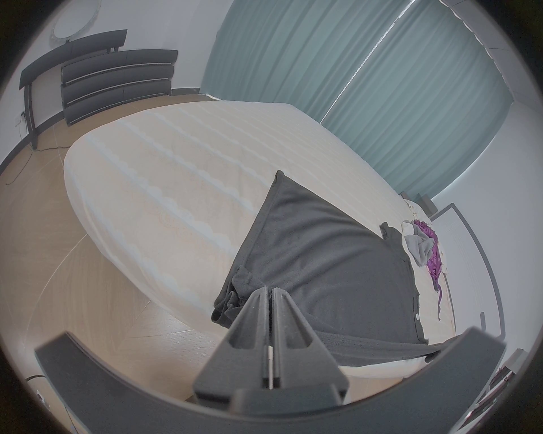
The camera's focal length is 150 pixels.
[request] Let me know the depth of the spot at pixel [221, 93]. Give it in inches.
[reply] ~62.5 inches
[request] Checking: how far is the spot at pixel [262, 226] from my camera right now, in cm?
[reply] ~21.7 centimeters
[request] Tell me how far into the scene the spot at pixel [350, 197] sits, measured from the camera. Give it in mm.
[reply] ~447 millimeters
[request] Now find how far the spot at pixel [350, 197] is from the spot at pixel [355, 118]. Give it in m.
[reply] ~1.367 meters
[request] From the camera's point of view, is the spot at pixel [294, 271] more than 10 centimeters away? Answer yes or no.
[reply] Yes
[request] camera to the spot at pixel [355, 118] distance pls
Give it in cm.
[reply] ~120.3 centimeters
